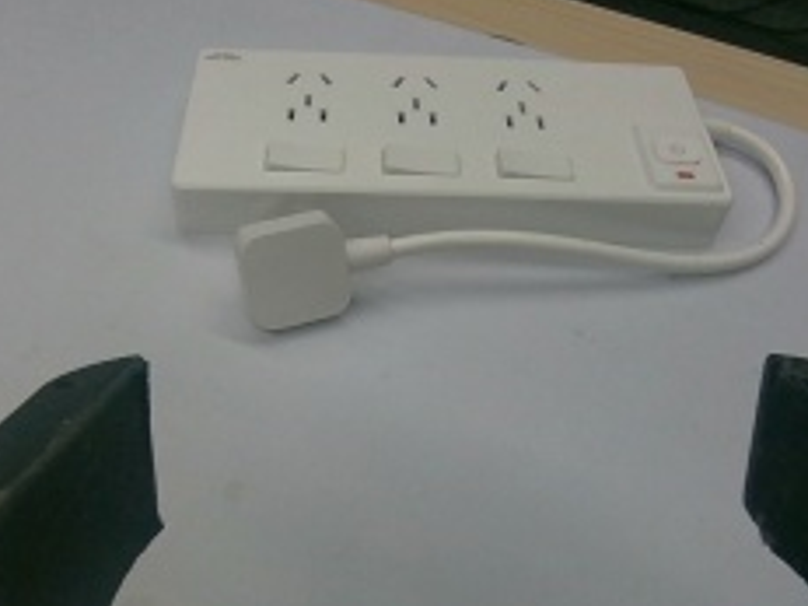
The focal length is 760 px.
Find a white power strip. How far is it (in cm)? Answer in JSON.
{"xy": [421, 145], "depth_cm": 29.6}
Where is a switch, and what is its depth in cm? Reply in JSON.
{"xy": [292, 155], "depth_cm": 28.6}
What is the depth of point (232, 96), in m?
0.31
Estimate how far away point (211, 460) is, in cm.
24.0
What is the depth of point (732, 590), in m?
0.22
